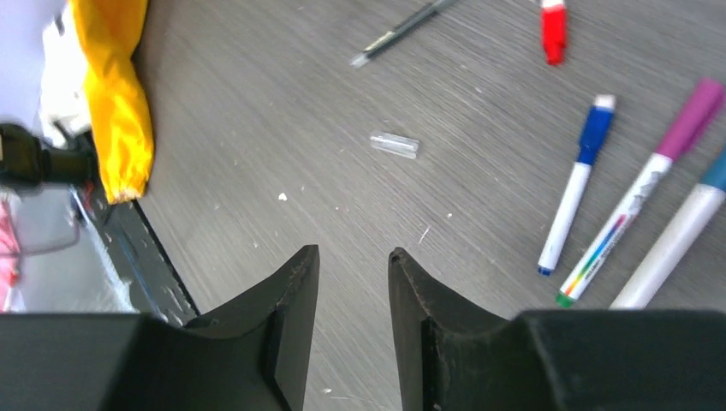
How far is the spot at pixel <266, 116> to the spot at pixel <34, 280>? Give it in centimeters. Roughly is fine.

I get 62 centimeters.

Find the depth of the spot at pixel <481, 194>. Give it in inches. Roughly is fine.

Close to 10 inches.

